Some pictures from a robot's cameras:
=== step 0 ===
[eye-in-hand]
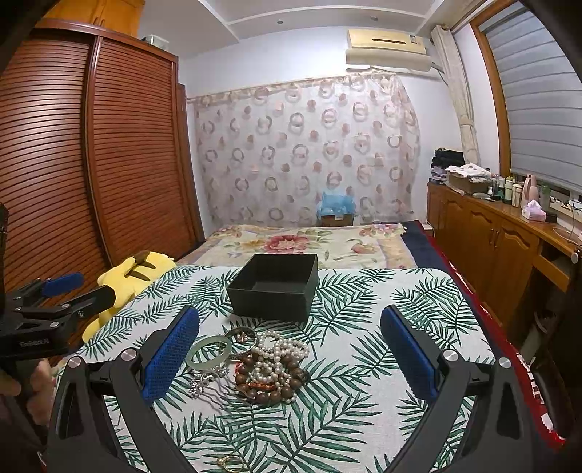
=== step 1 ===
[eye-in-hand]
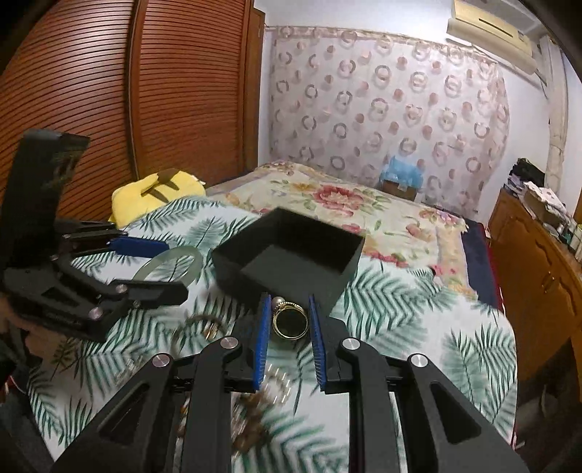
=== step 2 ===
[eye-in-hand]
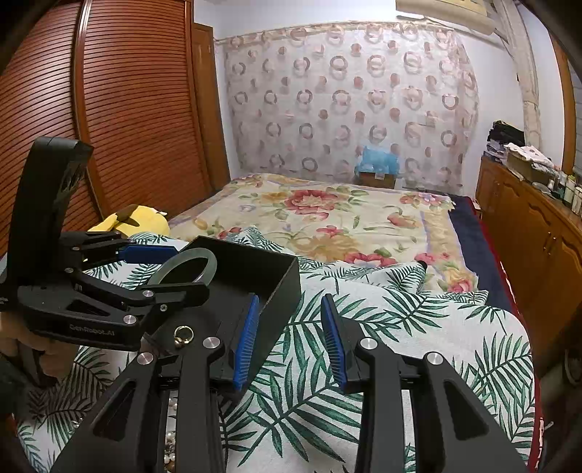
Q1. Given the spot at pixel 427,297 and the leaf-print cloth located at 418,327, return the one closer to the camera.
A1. The leaf-print cloth located at 418,327.

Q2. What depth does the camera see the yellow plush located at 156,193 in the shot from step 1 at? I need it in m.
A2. Approximately 0.65 meters.

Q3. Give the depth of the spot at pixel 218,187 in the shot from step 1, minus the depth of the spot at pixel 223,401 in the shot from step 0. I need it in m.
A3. 0.82 meters.

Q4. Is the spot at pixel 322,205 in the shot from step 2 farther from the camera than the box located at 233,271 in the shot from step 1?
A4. Yes.

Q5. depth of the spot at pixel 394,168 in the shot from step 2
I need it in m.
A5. Approximately 1.64 meters.

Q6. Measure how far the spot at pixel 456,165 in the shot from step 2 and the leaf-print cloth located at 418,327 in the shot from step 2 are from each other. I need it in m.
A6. Approximately 1.97 meters.

